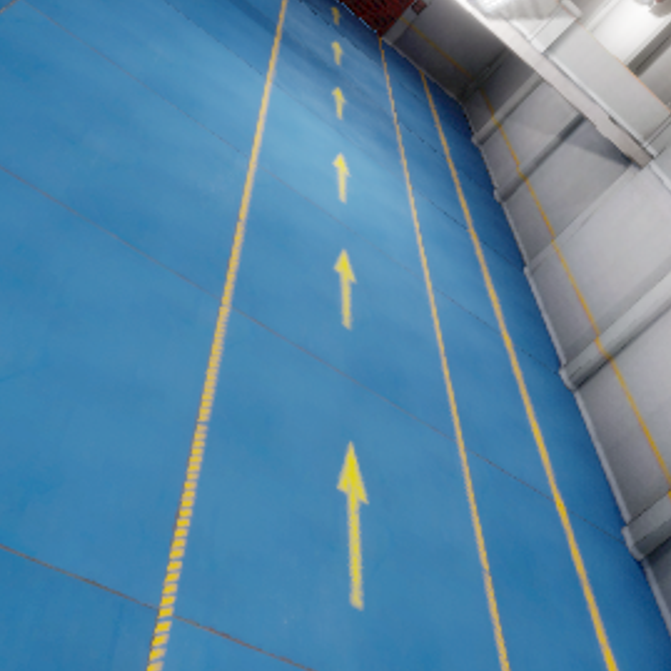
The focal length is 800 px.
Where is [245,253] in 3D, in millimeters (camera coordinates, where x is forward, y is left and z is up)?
(10975, 1147, 1176)

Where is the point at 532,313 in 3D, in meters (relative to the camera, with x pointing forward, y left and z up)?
(17.53, -4.43, 0.55)

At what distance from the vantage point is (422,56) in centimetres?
2764

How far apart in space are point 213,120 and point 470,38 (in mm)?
17275

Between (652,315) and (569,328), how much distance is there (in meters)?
2.33

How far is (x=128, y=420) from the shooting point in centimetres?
772

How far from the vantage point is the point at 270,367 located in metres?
9.64

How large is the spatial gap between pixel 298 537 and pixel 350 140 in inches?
427

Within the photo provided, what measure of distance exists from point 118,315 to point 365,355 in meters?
3.82

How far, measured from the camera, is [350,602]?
8061mm

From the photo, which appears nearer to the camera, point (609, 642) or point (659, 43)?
point (609, 642)

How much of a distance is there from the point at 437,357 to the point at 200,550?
625cm

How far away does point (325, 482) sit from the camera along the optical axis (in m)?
8.95

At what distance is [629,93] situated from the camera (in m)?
16.2

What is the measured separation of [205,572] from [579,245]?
13.2 meters

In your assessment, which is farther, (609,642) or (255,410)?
(609,642)

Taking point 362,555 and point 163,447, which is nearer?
point 163,447

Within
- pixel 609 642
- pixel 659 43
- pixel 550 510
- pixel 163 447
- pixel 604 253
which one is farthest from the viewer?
pixel 659 43

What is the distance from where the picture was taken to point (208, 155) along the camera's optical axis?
12.1m

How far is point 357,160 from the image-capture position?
16.6m

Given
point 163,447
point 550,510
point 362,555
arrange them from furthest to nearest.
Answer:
point 550,510, point 362,555, point 163,447

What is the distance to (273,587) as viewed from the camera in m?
7.57

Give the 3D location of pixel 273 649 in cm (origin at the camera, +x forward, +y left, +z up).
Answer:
(715, 42, -243)
